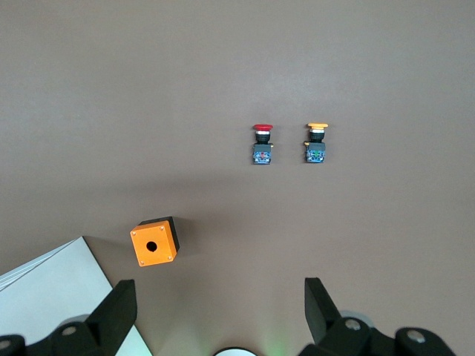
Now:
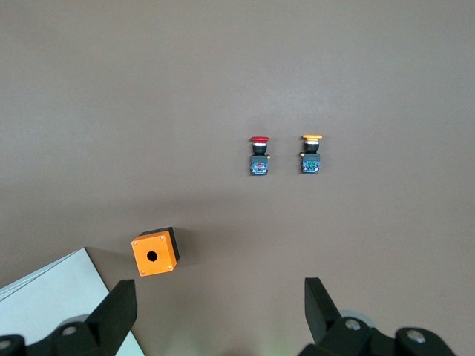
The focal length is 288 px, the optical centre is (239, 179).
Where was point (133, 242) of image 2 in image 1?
[132, 232]
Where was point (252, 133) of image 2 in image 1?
[255, 121]
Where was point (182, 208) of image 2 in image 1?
[182, 197]
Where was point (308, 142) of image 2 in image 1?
[313, 130]
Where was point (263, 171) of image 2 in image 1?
[266, 160]
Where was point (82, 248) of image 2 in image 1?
[80, 237]
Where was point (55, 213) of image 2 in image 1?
[51, 202]
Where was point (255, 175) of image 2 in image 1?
[258, 164]
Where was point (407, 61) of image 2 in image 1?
[419, 46]
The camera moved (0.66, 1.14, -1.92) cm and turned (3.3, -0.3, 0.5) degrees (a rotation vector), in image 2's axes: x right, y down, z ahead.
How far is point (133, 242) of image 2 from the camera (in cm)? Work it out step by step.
In image 1: (132, 232)
Lens distortion: small
Without the rotation = (132, 232) rotated by (-3.3, 0.3, -0.5) degrees = (133, 250)
Shift in y = 250 − 242 = 8 px, too small to triangulate
Depth by eye ≈ 58.6 cm
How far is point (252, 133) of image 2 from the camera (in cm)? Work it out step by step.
In image 1: (255, 121)
Lens distortion: small
Without the rotation = (255, 121) rotated by (-3.3, 0.3, -0.5) degrees = (256, 138)
Shift in y = 138 − 133 = 5 px, too small to triangulate
Depth by eye ≈ 61.1 cm
